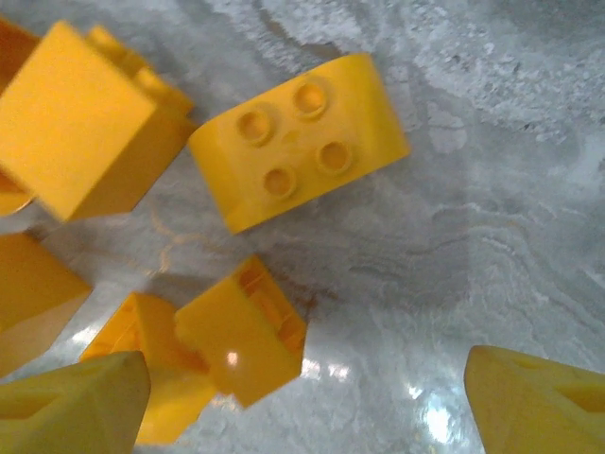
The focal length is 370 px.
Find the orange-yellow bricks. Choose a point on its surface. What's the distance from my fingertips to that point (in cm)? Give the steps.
Where the fingertips would meet: pixel (308, 367), depth ≈ 9.3 cm
Orange-yellow bricks: pixel (301, 140), depth ≈ 9.8 cm
Forward = object depth − fingertip depth = 9.8 − 9.3 = 0.5 cm
Right of the fingertips ≈ -0.2 cm
Down from the fingertips ≈ -5.9 cm
Total distance = √(forward² + right² + down²) = √(0.5² + (-0.2)² + (-5.9)²) = 5.9 cm
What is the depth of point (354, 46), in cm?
11.5
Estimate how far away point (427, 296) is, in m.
0.122
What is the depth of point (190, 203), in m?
0.123
